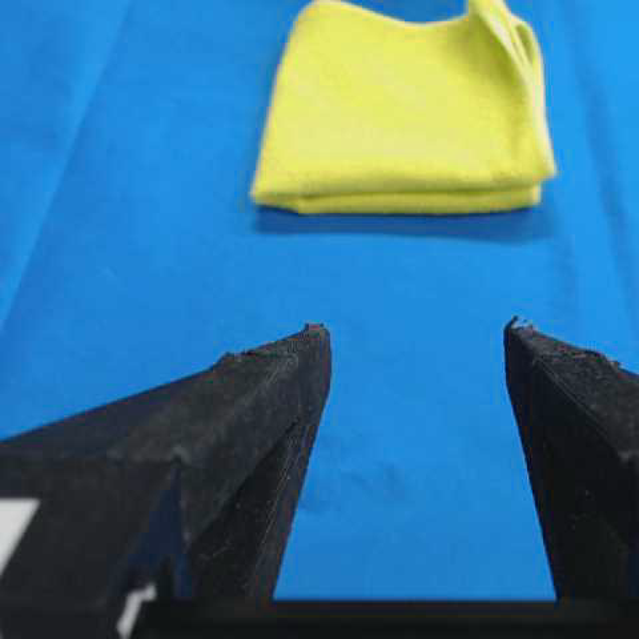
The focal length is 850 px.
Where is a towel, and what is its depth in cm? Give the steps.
Location: (406, 115)
Opposite edges: (269, 107), (545, 107)
Size in pixels = 545 − 269 = 276 px
Real size ≈ 14.4 cm
Depth = focal length × real size ÷ size in pixels = 850 × 14.4 ÷ 276 = 44.3 cm
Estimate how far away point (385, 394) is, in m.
0.353
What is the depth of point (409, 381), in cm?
35.8
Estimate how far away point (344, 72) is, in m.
0.461
